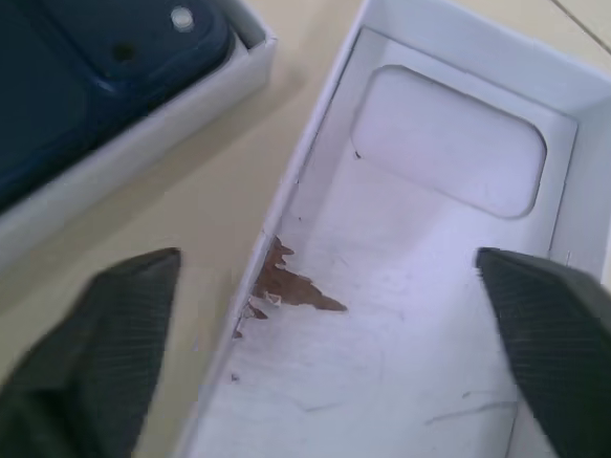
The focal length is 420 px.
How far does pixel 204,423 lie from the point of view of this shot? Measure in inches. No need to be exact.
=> Looks like 5 inches.
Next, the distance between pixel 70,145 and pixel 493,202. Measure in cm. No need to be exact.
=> Roughly 15 centimetres in a straight line.
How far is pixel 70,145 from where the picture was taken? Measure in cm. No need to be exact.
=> 11 centimetres or so.
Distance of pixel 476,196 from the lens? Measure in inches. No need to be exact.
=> Maybe 7 inches.
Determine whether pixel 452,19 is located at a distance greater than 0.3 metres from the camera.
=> Nope
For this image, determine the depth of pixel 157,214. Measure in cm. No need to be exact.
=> 14 centimetres or so.
